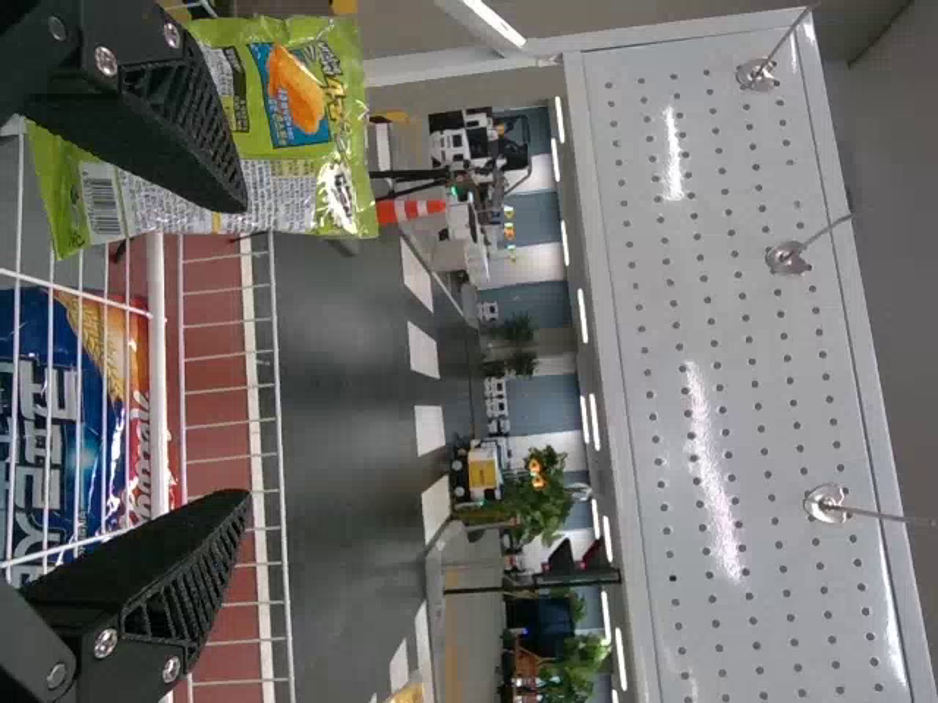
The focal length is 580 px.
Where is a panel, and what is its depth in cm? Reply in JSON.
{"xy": [732, 440], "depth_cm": 41.1}
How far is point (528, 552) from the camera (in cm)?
685.5
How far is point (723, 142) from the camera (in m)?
0.43
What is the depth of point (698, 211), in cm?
43.2
